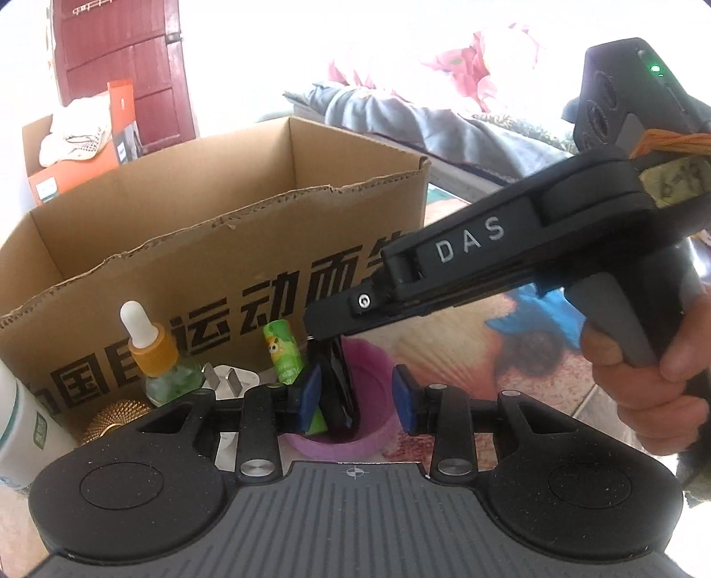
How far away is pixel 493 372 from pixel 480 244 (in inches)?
5.73

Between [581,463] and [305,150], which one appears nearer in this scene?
[581,463]

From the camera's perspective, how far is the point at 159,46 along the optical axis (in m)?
1.188

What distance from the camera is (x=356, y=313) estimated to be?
0.429 ft

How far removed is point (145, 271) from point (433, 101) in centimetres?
75.8

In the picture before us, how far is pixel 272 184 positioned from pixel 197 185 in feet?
0.278

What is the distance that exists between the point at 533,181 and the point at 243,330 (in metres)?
0.157

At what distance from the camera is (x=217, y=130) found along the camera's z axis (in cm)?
167.8

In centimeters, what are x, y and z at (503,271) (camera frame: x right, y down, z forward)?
(4.2, -0.6, 8.8)

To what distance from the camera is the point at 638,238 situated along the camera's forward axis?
7.4 centimetres

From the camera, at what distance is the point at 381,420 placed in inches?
6.55

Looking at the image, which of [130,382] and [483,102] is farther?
[483,102]

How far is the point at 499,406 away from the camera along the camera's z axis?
0.294 ft

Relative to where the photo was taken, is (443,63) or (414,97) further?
(443,63)

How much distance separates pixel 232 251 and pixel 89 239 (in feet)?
0.795

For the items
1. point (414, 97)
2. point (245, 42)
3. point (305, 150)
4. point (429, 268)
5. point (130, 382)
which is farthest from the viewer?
point (245, 42)

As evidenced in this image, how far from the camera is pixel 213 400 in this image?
9.1cm

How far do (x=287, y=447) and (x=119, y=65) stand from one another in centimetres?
205.0

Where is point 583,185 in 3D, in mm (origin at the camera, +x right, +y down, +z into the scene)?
(56, -27, 65)

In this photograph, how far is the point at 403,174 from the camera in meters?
0.177

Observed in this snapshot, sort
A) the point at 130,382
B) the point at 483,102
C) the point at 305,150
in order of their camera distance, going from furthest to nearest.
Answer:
1. the point at 483,102
2. the point at 305,150
3. the point at 130,382

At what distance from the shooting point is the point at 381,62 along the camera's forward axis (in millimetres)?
796

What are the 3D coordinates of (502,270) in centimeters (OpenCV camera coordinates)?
(4.0, -0.6, 8.6)
